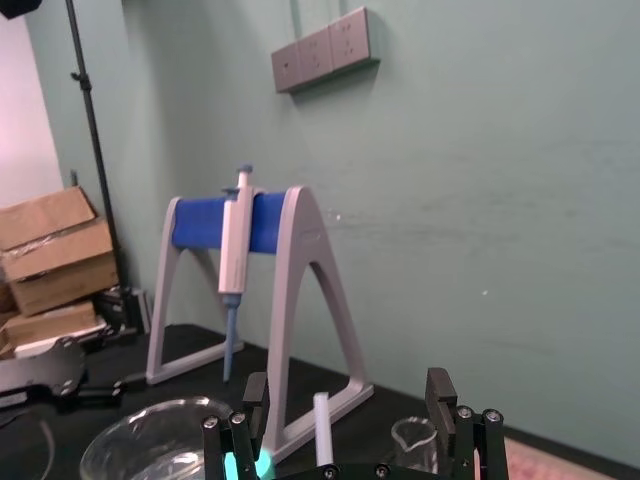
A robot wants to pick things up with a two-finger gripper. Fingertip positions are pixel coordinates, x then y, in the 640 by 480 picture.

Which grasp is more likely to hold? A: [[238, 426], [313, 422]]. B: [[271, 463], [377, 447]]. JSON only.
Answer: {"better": "B", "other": "misses"}

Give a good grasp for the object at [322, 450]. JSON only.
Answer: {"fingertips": [[296, 464], [356, 459]]}

